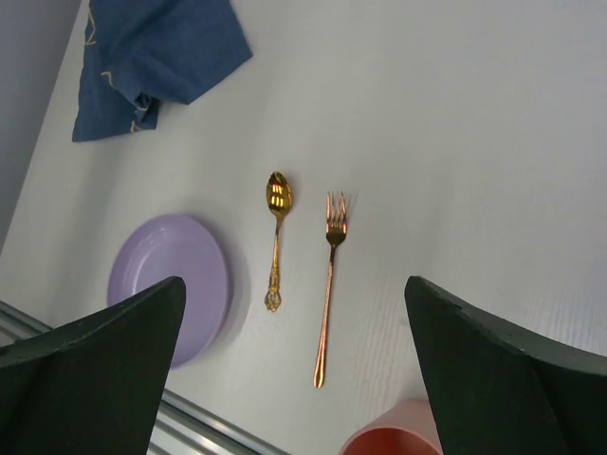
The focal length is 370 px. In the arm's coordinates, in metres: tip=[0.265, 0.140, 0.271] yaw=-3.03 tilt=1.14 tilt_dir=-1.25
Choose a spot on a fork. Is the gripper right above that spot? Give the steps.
Fork: pixel (336, 201)
Where the gripper would land: (396, 302)
Offset right in the image ≈ -0.062 m
Offset up in the image ≈ 0.114 m
Image right, in the arm's axes = (cos(yaw), sin(yaw)) = (cos(-3.03), sin(-3.03)) = (-0.994, -0.111)
Image up, in the arm's axes = (-sin(yaw), cos(yaw)) = (0.111, -0.994)
Move = offset right × image right + offset up × image up = -0.062 × (-0.994, -0.111) + 0.114 × (0.111, -0.994) = (0.074, -0.106) m
Target = tip + move = (0.265, 0.140) + (0.074, -0.106) = (0.339, 0.034) m
Distance to move = √(0.074² + (-0.106)²) = 0.129 m
Lined up (within 0.02 m)? 0.129 ≥ 0.02, so no
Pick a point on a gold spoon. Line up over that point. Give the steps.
Gold spoon: pixel (279, 194)
Where the gripper would land: (396, 302)
Offset right in the image ≈ -0.126 m
Offset up in the image ≈ 0.124 m
Image right, in the arm's axes = (cos(yaw), sin(yaw)) = (cos(-3.03), sin(-3.03)) = (-0.994, -0.111)
Image up, in the arm's axes = (-sin(yaw), cos(yaw)) = (0.111, -0.994)
Move = offset right × image right + offset up × image up = -0.126 × (-0.994, -0.111) + 0.124 × (0.111, -0.994) = (0.139, -0.109) m
Target = tip + move = (0.265, 0.140) + (0.139, -0.109) = (0.404, 0.031) m
Distance to move = √(0.139² + (-0.109)²) = 0.177 m
Lined up before moving (within 0.02 m)? 0.177 ≥ 0.02, so no
